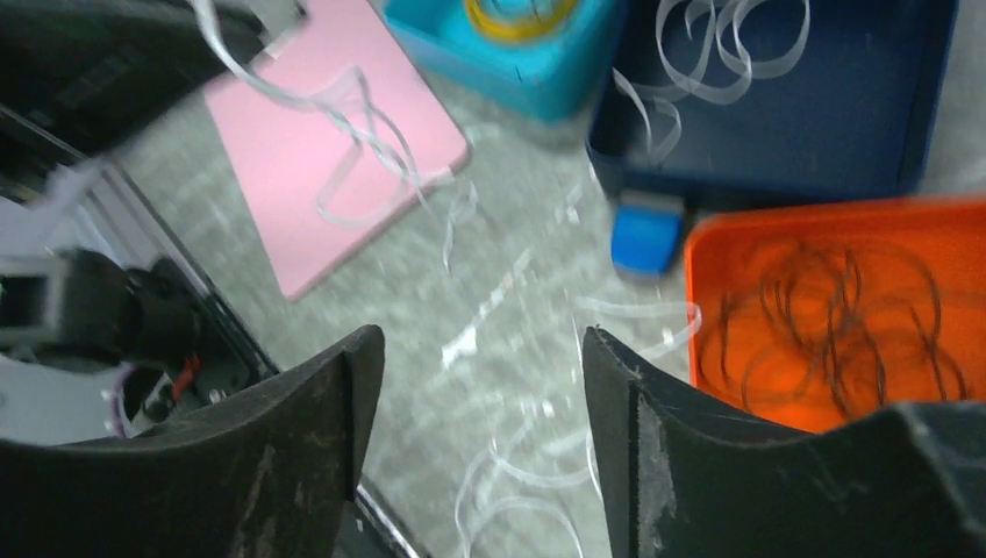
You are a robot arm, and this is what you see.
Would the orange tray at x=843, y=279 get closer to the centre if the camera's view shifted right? yes
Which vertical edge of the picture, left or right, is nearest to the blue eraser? right
